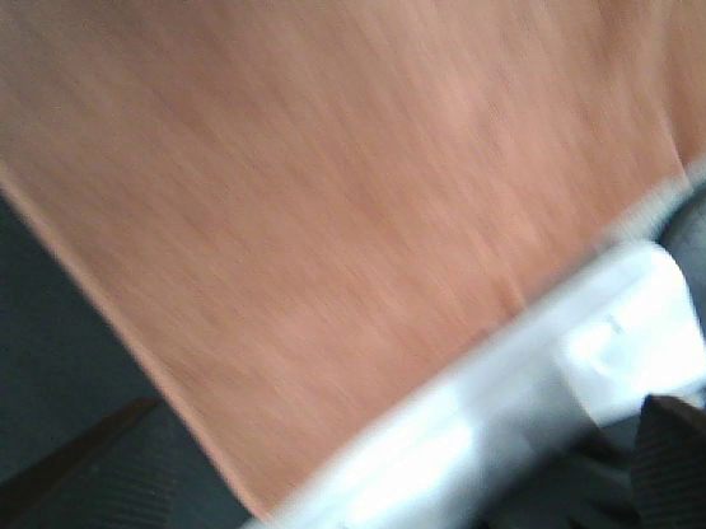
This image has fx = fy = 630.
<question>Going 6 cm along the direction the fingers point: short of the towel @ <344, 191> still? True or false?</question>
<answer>true</answer>
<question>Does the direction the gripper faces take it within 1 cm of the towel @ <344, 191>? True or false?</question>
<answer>false</answer>
